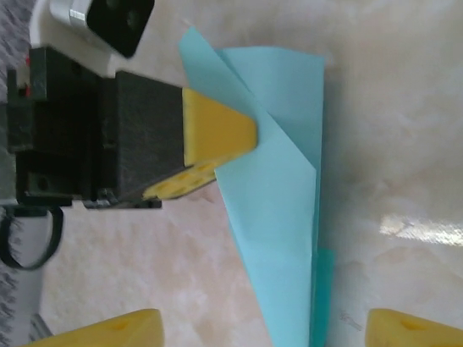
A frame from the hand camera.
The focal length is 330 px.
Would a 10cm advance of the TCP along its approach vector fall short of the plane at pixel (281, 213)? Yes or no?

No.

